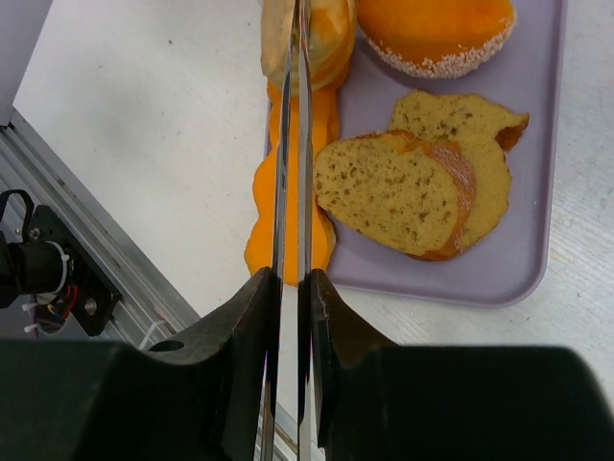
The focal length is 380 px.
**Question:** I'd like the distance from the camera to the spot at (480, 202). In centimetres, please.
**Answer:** Roughly 24.3 cm.

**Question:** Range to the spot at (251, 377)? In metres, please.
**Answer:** About 0.108 m.

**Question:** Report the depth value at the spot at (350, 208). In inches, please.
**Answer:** The spot at (350, 208) sits about 10.3 in away.

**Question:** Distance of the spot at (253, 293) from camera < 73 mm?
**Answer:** No

